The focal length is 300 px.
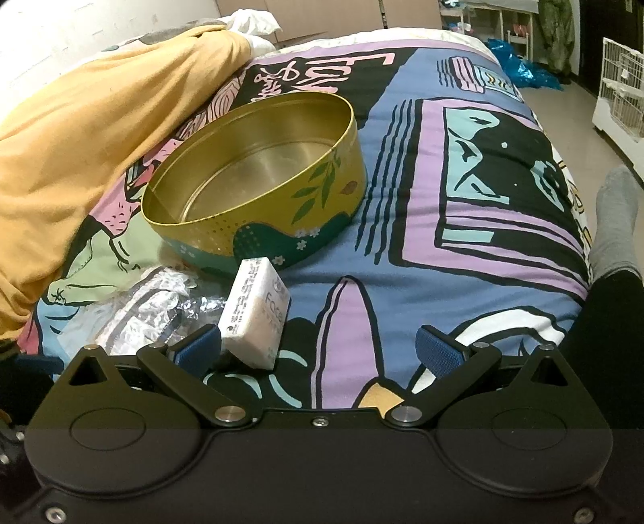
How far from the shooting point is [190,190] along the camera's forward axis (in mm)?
417

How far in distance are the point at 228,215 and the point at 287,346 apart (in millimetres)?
116

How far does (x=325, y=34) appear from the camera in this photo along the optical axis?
5.813 ft

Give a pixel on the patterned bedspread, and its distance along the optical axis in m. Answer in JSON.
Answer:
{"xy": [442, 226], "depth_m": 0.271}

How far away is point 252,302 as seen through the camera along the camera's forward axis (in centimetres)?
20.6

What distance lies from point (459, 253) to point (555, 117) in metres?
1.908

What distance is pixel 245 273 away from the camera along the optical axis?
22.9 centimetres

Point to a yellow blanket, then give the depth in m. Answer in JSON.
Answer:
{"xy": [80, 141], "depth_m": 0.440}

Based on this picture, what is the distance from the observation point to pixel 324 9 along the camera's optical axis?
1.605 metres

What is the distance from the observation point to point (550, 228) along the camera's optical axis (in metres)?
0.248

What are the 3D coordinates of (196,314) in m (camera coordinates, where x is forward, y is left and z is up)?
(0.238, 0.106, -0.053)

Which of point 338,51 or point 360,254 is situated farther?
point 338,51

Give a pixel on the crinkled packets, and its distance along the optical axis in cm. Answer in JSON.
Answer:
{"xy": [153, 306], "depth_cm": 23.8}

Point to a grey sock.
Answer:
(612, 226)

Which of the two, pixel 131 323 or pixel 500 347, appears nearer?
pixel 500 347

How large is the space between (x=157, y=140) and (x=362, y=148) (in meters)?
0.492

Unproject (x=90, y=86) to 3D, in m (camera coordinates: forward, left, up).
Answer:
(0.455, 0.527, 0.383)

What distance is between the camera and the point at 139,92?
51.5cm

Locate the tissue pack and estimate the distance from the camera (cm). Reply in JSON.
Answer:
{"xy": [257, 315], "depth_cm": 20.6}

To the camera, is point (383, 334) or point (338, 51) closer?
point (383, 334)

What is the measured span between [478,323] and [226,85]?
867 mm

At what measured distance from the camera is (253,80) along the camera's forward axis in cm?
72.1
